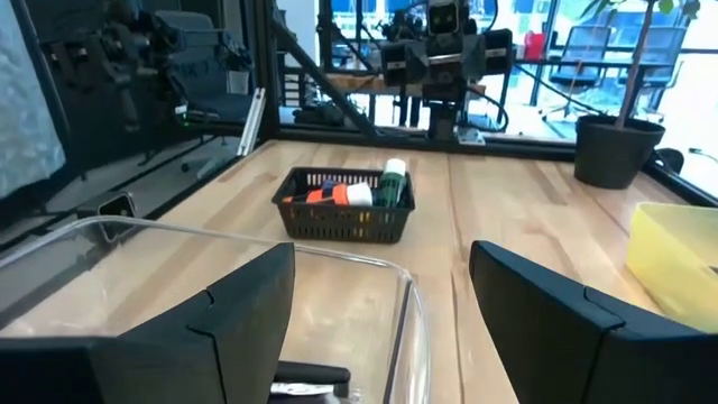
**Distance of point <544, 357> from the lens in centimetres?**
8cm.

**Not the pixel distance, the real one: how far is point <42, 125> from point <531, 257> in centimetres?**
293cm.

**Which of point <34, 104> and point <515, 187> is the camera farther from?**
Point <34, 104>.

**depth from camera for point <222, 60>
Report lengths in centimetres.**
97cm.

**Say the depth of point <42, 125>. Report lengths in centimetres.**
228cm.

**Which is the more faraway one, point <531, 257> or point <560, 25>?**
Point <560, 25>.

